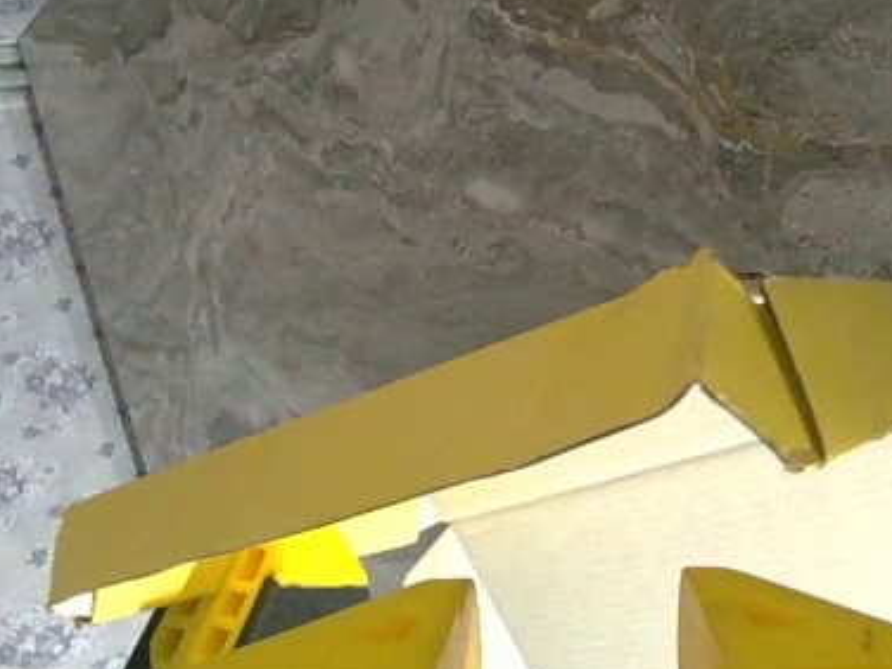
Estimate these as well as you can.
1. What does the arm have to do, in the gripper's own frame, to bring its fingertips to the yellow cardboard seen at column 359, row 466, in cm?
Go 4.1 centimeters left, 3.7 centimeters down and 7.3 centimeters forward.
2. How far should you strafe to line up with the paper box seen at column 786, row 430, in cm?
Around 3.1 centimeters right.
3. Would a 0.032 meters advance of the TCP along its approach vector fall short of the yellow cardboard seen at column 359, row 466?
Yes
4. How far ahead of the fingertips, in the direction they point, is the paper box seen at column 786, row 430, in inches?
Still 1.8 inches.
